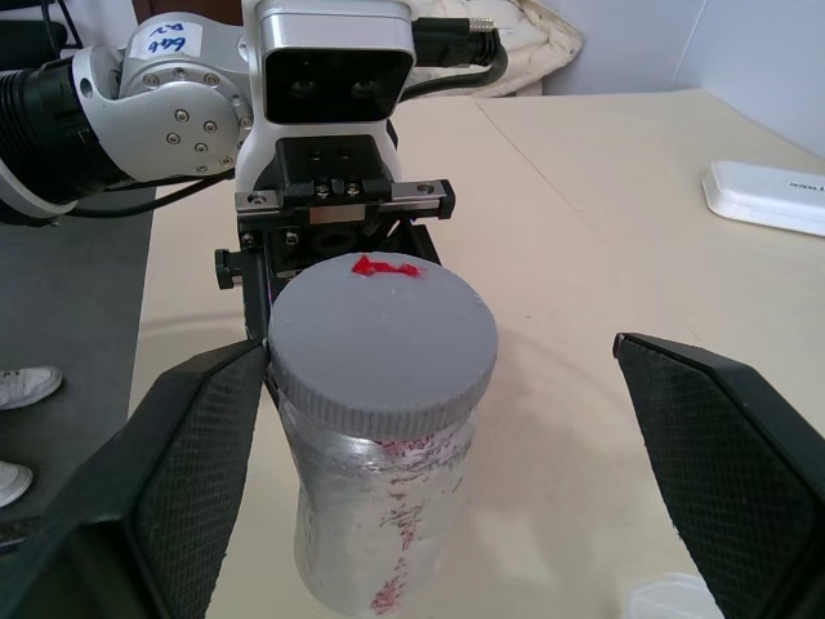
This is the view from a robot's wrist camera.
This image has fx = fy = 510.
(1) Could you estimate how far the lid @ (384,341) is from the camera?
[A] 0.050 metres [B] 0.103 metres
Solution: B
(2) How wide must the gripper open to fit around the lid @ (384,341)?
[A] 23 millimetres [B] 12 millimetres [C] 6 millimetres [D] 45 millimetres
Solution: D
